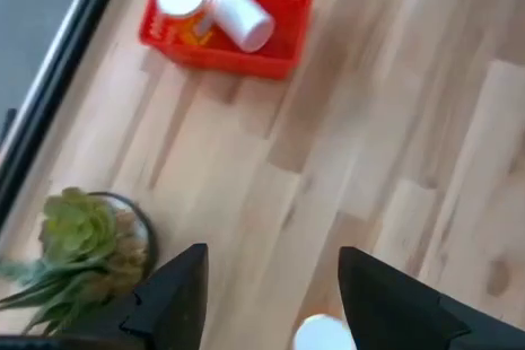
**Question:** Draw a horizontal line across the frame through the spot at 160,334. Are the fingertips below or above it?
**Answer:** above

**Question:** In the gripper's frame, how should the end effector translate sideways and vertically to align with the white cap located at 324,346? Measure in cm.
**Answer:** right by 4.8cm, down by 13.7cm

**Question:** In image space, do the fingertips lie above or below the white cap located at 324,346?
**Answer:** above

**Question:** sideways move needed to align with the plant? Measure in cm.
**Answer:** left by 12.8cm

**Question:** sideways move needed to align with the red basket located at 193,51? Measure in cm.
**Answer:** left by 5.9cm

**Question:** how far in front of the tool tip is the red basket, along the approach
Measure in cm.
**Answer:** 26.9cm

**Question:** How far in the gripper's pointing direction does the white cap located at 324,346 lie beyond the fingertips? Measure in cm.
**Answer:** 12.1cm

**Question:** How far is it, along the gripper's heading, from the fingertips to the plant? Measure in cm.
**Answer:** 14.2cm

